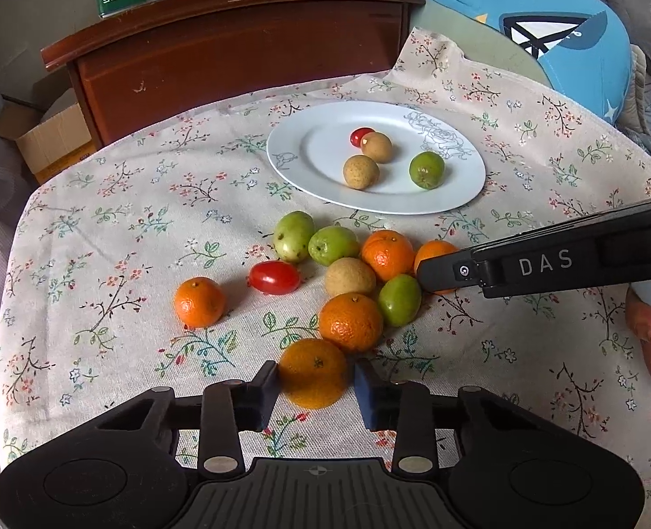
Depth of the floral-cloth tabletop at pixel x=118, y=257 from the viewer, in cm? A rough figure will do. 22 centimetres
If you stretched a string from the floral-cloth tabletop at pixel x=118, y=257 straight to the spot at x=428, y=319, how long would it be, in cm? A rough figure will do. 23 centimetres
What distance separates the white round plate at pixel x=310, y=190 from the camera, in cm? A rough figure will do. 24 centimetres
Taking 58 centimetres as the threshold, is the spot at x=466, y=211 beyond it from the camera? No
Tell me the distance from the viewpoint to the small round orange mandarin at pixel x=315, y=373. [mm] 135 millimetres
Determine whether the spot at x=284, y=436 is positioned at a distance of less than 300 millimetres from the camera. Yes
